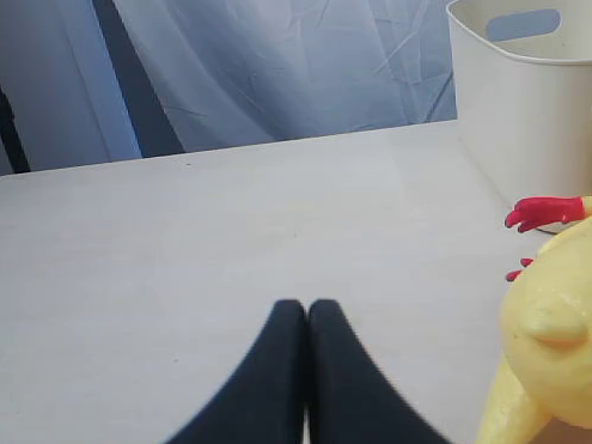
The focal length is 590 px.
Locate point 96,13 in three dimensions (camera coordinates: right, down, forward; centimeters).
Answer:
(-30.1, -31.4, 87.8)

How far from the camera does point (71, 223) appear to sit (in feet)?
1.980

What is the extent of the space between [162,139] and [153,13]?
0.226 metres

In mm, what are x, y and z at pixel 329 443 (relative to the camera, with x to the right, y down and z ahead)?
(4, 26, 73)

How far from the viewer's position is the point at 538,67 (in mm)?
383

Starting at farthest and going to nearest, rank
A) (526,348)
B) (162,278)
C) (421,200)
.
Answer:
(421,200), (162,278), (526,348)

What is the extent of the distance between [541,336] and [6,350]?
1.228 ft

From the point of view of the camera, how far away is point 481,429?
289mm

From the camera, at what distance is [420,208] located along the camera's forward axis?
522 millimetres

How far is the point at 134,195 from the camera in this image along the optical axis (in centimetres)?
63.5

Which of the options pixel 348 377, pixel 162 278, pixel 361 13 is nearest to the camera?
pixel 348 377

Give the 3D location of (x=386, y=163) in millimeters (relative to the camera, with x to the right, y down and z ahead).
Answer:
(95, -61, 608)

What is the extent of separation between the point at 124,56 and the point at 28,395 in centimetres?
64.3

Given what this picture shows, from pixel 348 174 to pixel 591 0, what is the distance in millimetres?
291

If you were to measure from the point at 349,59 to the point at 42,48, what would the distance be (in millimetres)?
492

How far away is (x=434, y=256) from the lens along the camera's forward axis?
0.460m

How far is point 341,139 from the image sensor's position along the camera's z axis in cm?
67.6

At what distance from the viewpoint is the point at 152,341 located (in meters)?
0.429

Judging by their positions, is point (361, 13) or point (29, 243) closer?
point (29, 243)

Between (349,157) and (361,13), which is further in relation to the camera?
(361,13)

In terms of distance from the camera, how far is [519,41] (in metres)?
0.592

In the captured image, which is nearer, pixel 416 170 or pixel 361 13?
pixel 416 170

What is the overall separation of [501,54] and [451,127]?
25.3 centimetres
